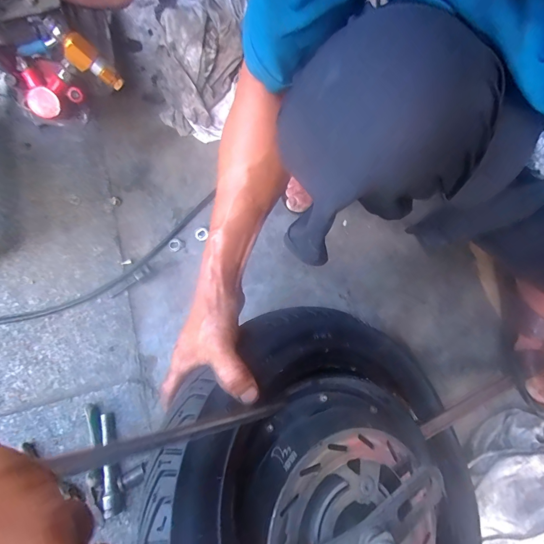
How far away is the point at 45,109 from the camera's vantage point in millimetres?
347

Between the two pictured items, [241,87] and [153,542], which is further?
[241,87]

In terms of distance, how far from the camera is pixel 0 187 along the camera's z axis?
0.535 meters

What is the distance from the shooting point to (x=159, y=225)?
0.559 metres

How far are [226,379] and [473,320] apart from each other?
41.5cm

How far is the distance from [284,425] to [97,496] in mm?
309

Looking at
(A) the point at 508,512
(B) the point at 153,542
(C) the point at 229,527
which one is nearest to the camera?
(B) the point at 153,542

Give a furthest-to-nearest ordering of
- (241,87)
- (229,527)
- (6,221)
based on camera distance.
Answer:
1. (6,221)
2. (241,87)
3. (229,527)

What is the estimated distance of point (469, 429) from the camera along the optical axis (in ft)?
1.564

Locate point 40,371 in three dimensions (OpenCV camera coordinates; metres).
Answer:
(-0.349, 0.151, 0.491)

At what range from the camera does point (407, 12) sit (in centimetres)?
20.2

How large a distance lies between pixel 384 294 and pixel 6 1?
1.839 ft

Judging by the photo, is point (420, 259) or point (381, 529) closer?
point (381, 529)

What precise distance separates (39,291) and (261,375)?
1.391 feet

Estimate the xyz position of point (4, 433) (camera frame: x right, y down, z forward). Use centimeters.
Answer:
(-38.3, 23.2, 46.5)

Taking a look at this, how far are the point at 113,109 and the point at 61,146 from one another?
119mm

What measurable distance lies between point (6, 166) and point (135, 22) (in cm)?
35.8

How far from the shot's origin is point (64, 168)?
56.3 centimetres

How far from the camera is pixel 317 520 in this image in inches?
11.18

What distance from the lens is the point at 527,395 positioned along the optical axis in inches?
18.14

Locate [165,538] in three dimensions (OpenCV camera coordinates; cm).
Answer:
(-7.6, 19.1, 23.5)

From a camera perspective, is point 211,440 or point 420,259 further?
point 420,259

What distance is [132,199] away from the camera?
0.562 metres
